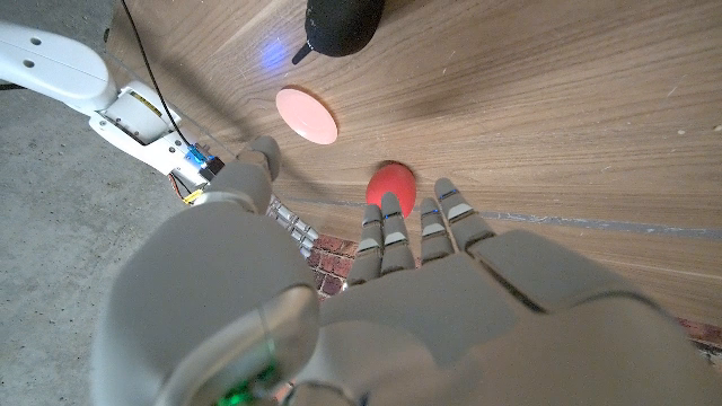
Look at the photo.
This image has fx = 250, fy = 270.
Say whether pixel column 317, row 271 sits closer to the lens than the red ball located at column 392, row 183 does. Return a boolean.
False

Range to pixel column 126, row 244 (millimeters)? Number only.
694

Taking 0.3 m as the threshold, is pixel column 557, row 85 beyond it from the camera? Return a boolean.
False

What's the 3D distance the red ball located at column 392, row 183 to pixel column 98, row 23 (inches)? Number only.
32.7

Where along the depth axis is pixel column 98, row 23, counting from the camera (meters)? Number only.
0.619

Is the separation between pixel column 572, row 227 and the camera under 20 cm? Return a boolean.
False

